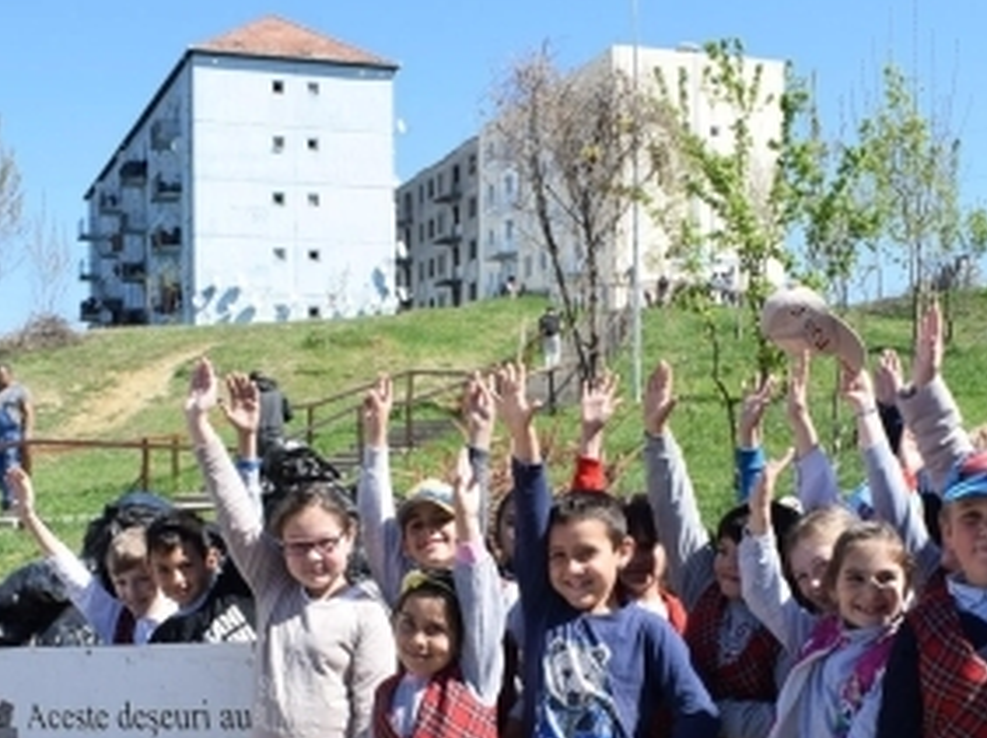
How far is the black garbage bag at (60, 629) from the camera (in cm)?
737.7
